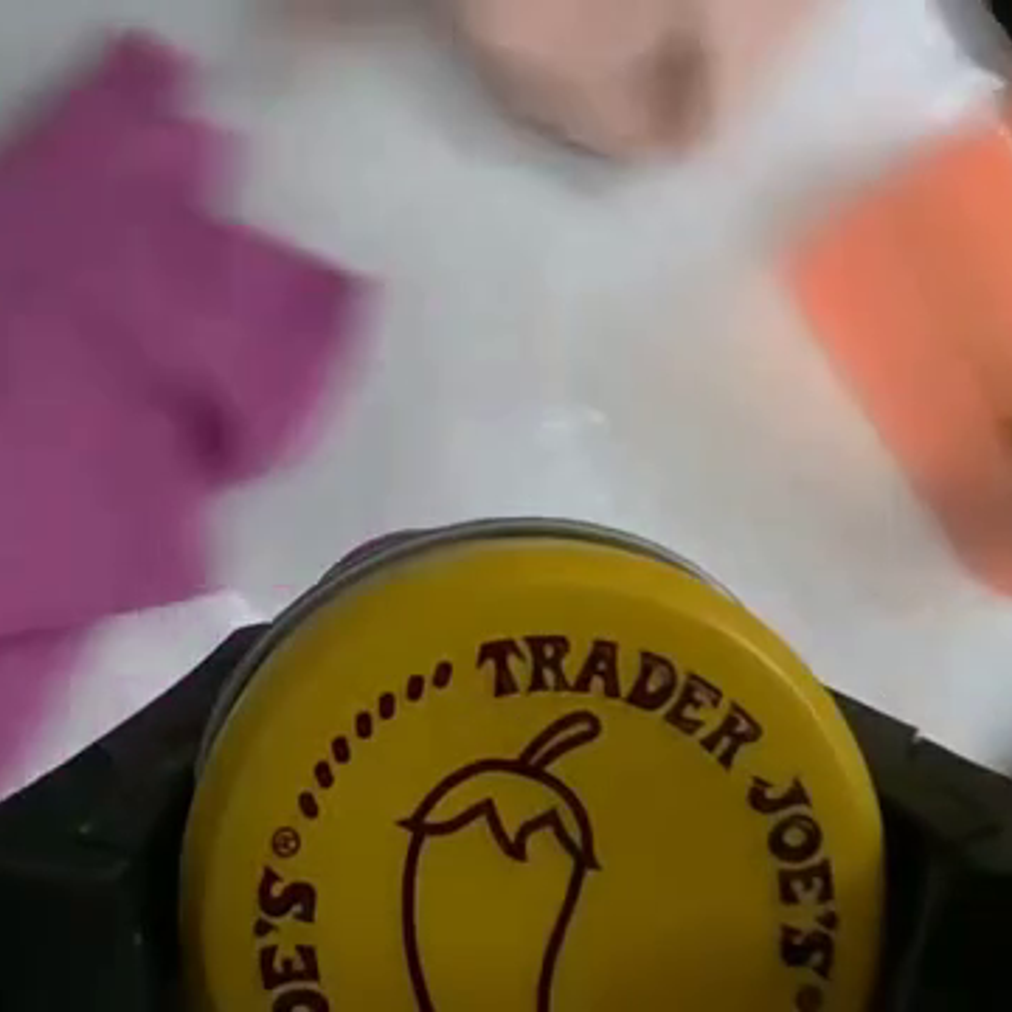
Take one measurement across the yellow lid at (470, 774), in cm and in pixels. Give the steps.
Actual span ~ 4.7 cm
Edges: (203, 774), (867, 774)
Span in the image = 867 - 203 = 664 px
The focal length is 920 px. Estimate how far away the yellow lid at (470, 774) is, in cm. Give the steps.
Depth = focal length * actual span / span in the image = 920 * 4.7 / 664 = 6.5 cm
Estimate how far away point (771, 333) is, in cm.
35.2
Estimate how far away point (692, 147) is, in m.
0.342
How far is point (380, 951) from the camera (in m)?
0.064
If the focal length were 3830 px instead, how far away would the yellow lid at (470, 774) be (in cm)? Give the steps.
Depth = focal length * actual span / span in the image = 3830 * 4.7 / 664 = 27.1 cm
